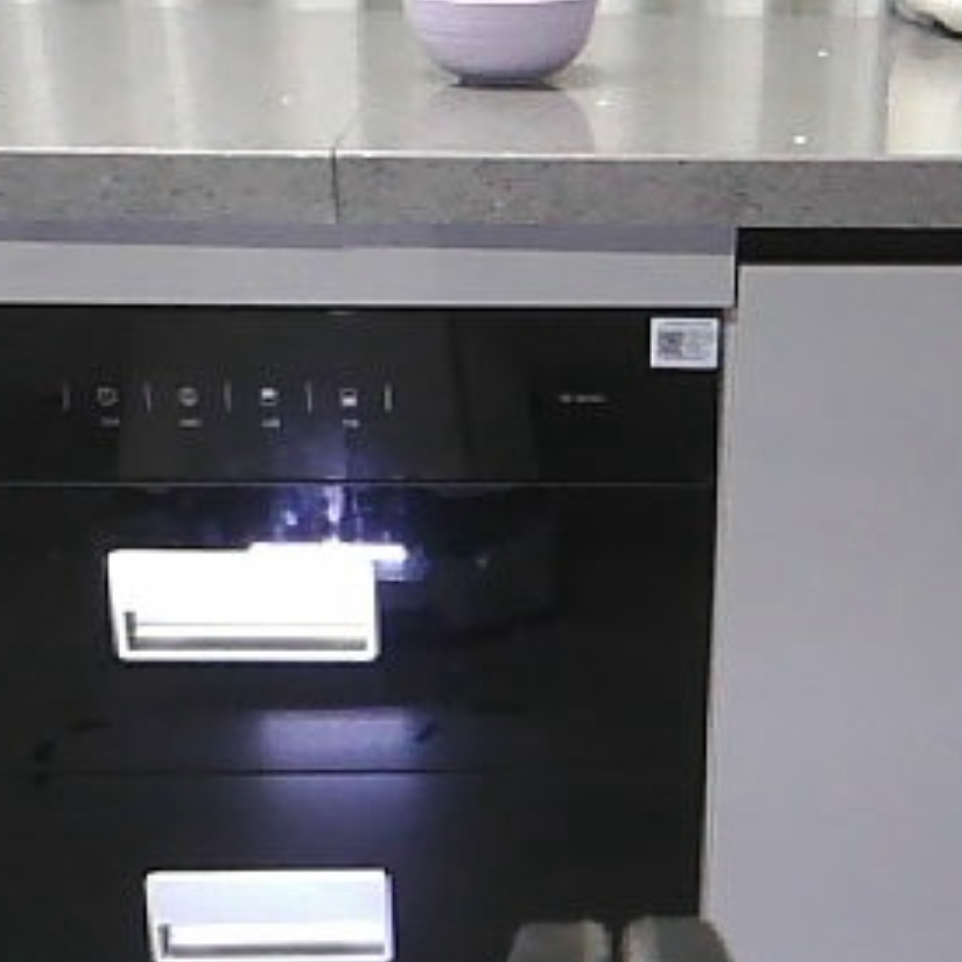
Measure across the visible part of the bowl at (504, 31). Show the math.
Real size ≈ 11.4 cm
Edges: (414, 31), (589, 31)
Apparent size = 589 - 414 = 175 px
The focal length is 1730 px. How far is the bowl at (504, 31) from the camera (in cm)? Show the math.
Depth = focal length × real size / apparent size = 1730 × 11.4 / 175 = 112.7 cm
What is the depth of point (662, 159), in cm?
95.7
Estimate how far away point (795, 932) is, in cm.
120.4
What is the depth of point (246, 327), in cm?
100.6
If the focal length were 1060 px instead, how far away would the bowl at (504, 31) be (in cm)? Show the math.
Depth = focal length × real size / apparent size = 1060 × 11.4 / 175 = 69.1 cm
